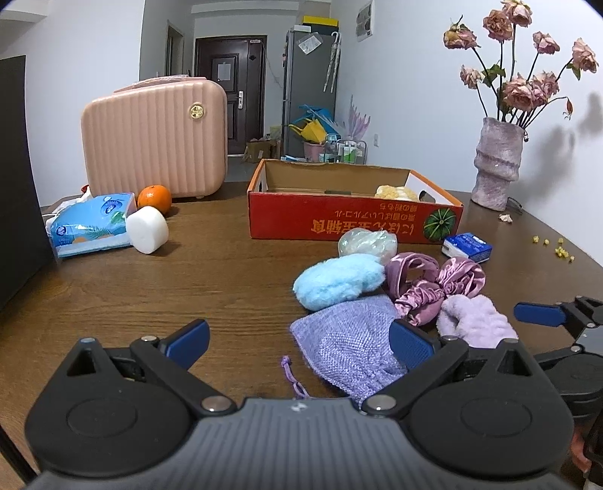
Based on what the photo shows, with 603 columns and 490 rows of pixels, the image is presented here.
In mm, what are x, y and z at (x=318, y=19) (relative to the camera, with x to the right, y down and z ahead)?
(200, -2593, 2336)

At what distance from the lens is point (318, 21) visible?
233.7 cm

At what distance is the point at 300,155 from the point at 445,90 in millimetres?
2070

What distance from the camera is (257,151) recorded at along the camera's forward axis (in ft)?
13.249

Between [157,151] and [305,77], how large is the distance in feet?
8.916

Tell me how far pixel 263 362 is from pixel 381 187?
0.363 metres

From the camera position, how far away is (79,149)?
2095mm

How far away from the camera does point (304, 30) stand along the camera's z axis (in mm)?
2284

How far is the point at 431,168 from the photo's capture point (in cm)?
124.7

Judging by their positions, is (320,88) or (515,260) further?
(320,88)

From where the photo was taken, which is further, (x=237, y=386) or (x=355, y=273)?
(x=355, y=273)

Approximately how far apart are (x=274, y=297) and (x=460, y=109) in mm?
1180

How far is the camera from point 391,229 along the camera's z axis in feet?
1.305

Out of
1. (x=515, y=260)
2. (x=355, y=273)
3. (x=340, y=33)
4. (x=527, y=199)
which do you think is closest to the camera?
(x=355, y=273)

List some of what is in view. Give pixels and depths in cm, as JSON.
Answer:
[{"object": "white roll", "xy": [147, 230], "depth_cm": 32.6}, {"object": "purple knit pouch", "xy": [347, 343], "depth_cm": 17.7}, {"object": "pink suitcase", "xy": [156, 137], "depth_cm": 44.1}, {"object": "tissue pack", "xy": [92, 224], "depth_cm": 32.1}]

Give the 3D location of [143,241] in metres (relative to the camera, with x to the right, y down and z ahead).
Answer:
(-0.210, -0.016, 0.336)

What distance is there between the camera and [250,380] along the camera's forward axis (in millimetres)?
201

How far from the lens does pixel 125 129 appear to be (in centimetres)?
41.9
